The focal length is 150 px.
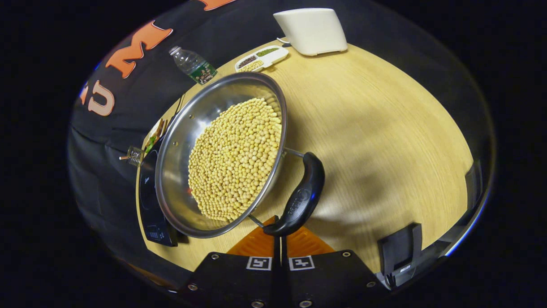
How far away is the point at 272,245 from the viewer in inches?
3.30

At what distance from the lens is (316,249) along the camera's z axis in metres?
0.07

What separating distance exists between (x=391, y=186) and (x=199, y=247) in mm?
311

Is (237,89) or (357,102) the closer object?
(357,102)

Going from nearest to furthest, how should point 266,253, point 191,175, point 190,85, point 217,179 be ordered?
point 266,253
point 217,179
point 191,175
point 190,85

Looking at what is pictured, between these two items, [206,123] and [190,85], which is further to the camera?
[190,85]

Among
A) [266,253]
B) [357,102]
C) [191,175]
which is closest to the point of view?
[266,253]

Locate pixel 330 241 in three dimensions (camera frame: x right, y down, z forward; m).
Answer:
(0.059, 0.105, 0.116)

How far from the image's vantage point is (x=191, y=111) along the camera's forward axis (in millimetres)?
244

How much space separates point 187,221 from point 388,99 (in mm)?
349

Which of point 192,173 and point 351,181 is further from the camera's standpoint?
point 192,173

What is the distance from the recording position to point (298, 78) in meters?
0.23

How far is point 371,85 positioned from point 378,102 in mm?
42

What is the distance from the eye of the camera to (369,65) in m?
0.17

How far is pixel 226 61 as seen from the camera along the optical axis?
0.50 m

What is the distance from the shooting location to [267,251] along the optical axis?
7.6cm

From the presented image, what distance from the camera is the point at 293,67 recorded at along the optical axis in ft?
0.83

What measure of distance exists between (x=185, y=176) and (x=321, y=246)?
0.26 meters

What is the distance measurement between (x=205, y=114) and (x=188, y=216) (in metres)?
0.21

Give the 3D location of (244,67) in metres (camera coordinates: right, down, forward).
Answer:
(-0.078, -0.264, 0.314)

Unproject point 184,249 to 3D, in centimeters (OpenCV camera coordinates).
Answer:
(-19.3, 22.7, 19.4)

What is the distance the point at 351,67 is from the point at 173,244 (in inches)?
19.43

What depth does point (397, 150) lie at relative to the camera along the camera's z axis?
0.12 m
